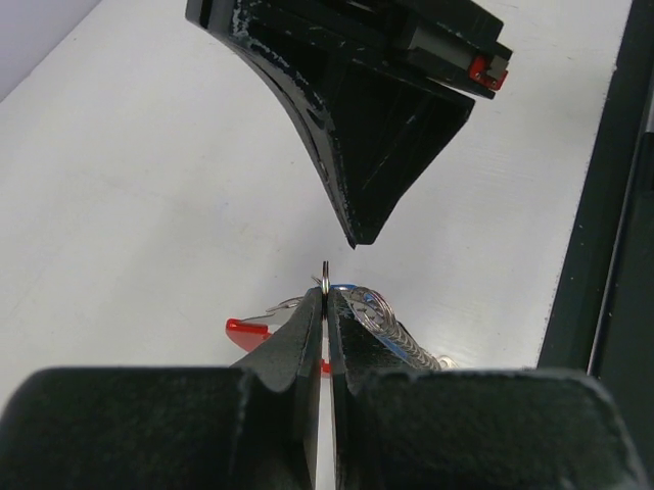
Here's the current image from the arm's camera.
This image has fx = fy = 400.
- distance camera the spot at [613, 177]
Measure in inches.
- roughly 13.5 in
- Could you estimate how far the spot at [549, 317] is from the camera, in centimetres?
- roughly 29.9 cm
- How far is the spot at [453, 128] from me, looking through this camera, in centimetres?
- roughly 16.0 cm
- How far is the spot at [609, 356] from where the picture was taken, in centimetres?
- roughly 27.9 cm
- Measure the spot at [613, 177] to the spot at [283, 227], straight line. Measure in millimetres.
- roughly 292 mm
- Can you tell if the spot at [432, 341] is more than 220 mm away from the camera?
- yes
